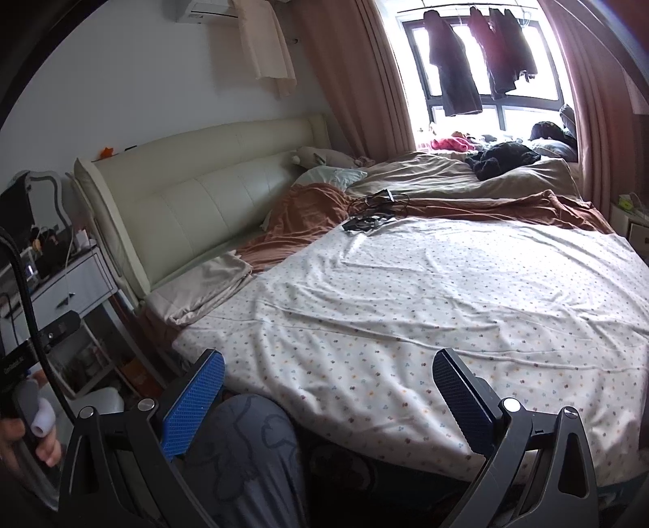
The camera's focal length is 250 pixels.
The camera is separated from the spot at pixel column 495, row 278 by 49.1 cm.
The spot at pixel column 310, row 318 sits 51.7 cm from the camera.
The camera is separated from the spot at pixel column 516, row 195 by 82.0 cm.
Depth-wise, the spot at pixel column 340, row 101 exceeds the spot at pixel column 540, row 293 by 115.1 cm.
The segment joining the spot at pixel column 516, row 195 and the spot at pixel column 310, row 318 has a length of 102.6 cm.
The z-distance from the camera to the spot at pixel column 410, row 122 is 141.7 cm.
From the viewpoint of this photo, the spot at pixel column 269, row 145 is 140.0 cm away.
